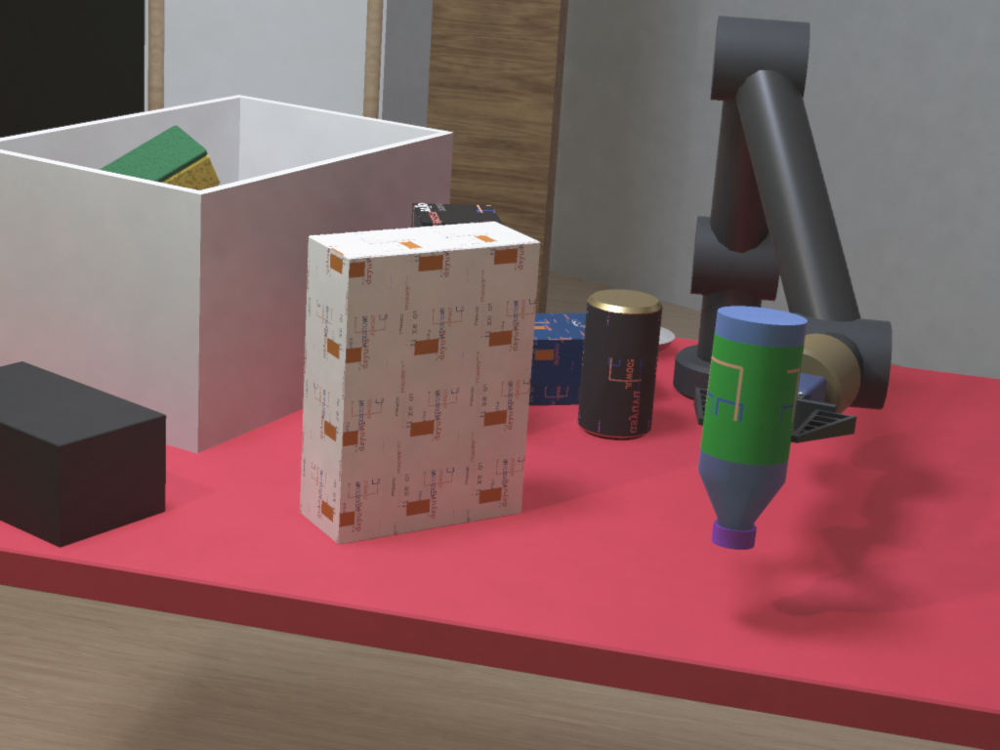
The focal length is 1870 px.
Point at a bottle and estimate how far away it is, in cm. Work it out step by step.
Location: (749, 416)
Edge pixels: (732, 548), (763, 308)
Span in pixels = √((763 − 732)² + (548 − 308)²) = 242 px
Real span ≈ 16.5 cm
Depth = focal length × real span ÷ span in pixels = 1870 × 16.5 ÷ 242 = 127.5 cm
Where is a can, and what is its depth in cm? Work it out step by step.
Location: (619, 364)
Edge pixels: (613, 440), (626, 290)
Span in pixels = √((626 − 613)² + (440 − 290)²) = 151 px
Real span ≈ 13.2 cm
Depth = focal length × real span ÷ span in pixels = 1870 × 13.2 ÷ 151 = 163.5 cm
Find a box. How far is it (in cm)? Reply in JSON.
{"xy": [75, 457], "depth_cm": 134.6}
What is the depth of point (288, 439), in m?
1.60
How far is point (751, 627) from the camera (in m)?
1.30
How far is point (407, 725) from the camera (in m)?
2.49
